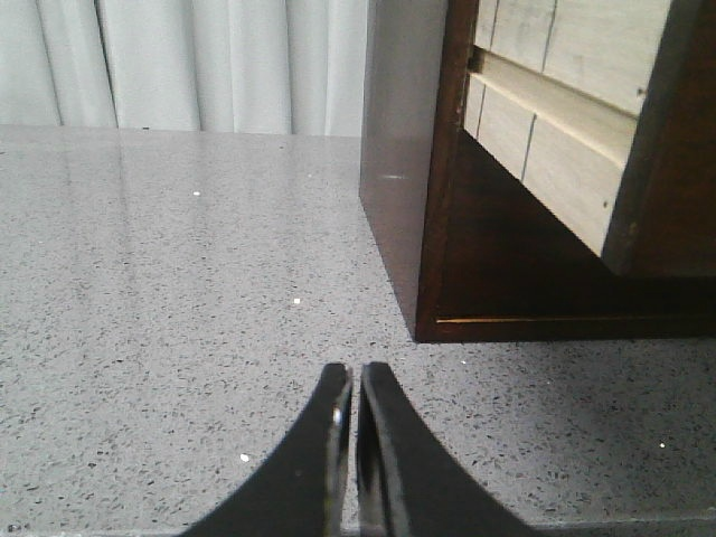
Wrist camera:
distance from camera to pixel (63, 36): 27 inches
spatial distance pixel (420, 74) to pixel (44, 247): 11 inches
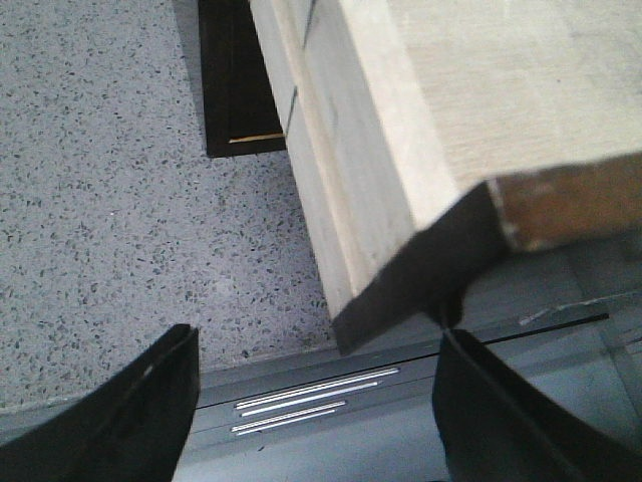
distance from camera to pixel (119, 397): 3 inches
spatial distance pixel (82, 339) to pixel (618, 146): 9 inches
